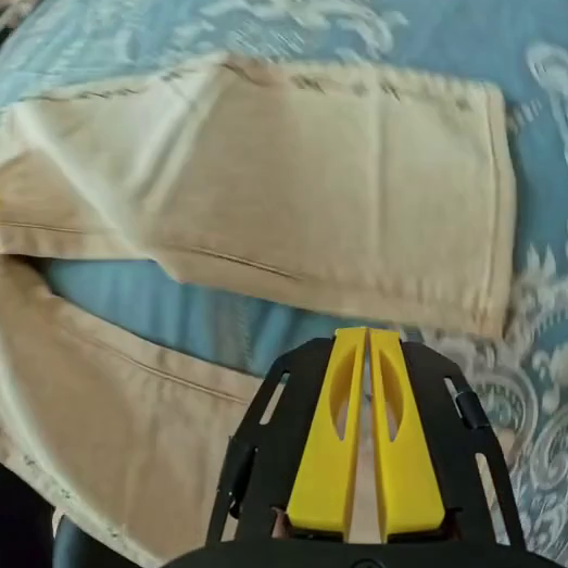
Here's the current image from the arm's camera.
viewer distance to the spot at pixel 348,84 (cm): 32
distance camera to the spot at pixel 369,232 (cm): 28
depth to the beige patterned pants seen at 278,180 (cm): 31
the spot at pixel 248,278 depth from viewpoint (cm): 30
distance camera to the spot at pixel 377,196 (cm): 29
